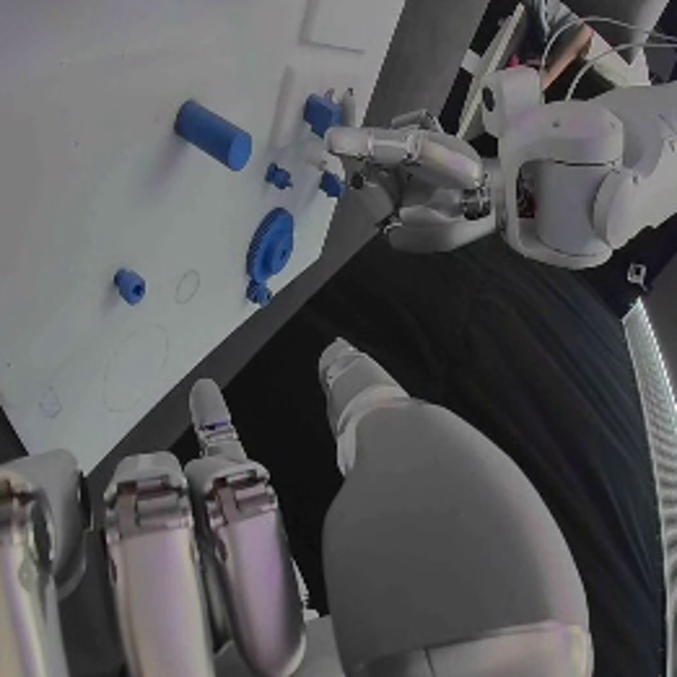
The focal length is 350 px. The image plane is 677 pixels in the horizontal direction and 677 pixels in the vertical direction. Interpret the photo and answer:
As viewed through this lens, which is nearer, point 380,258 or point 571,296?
point 380,258

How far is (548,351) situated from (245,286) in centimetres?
147.5

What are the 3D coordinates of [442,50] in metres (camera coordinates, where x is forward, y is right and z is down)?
(0.486, 0.164, -0.371)

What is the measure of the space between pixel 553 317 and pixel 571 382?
43.2 centimetres

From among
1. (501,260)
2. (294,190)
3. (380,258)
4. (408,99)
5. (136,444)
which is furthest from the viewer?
(501,260)

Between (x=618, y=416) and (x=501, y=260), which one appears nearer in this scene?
(x=618, y=416)

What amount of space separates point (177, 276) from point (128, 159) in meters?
0.098

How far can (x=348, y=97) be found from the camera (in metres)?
0.301

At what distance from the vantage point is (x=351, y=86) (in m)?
0.303

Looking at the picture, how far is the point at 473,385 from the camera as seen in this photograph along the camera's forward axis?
101.6 cm

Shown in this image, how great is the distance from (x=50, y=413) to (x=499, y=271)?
1.841m

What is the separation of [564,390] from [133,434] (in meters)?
1.485

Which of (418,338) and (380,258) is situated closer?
(418,338)

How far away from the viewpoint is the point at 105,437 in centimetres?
22.3

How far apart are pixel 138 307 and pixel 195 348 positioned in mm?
99

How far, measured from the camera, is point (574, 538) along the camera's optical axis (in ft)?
2.661

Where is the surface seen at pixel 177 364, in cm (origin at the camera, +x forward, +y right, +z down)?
(28.2, -13.9, 1.5)

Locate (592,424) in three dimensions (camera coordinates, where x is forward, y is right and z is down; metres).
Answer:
(1.215, 1.064, 0.239)

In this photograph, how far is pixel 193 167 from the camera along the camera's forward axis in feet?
0.583

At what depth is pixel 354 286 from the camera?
1.073 metres

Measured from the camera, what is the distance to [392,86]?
0.407 meters

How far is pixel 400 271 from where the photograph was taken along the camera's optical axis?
1.242 metres

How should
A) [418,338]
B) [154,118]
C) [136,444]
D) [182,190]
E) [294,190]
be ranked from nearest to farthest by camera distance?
[154,118] < [182,190] < [136,444] < [294,190] < [418,338]
